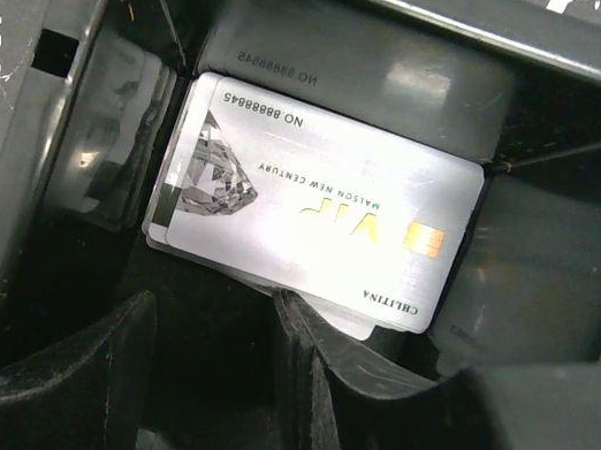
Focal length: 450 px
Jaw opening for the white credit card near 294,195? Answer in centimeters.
5 cm
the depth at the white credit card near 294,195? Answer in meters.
It's roughly 0.14 m from the lens.
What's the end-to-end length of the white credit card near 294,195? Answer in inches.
Probably 4 in.
